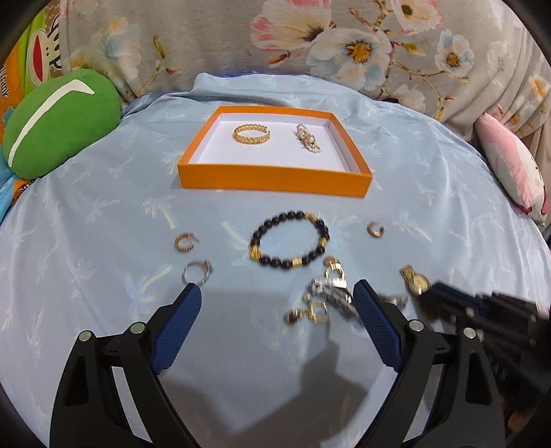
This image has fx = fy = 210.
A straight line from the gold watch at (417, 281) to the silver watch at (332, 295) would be 85 mm long.
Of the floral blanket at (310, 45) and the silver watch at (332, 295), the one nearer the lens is the silver watch.
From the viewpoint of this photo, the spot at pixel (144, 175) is 229 mm away.
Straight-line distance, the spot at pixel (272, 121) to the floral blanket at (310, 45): 247 mm.
